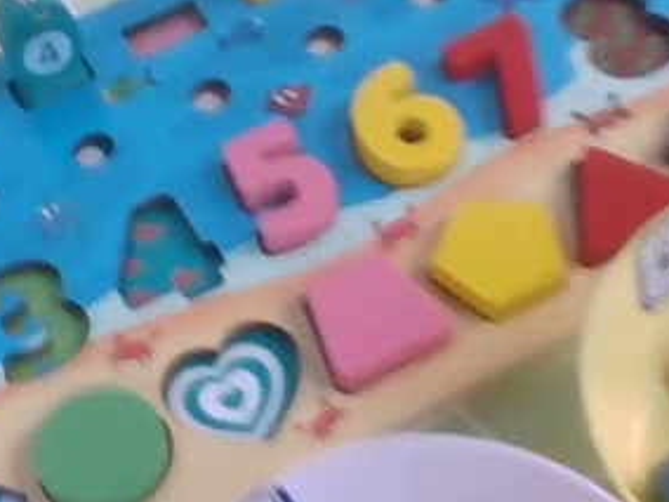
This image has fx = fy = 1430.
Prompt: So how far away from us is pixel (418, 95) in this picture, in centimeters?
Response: 42.5 cm

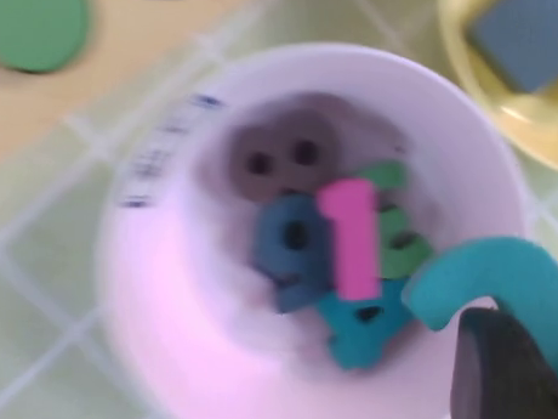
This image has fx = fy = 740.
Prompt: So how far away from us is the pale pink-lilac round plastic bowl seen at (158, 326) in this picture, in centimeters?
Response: 22.2 cm

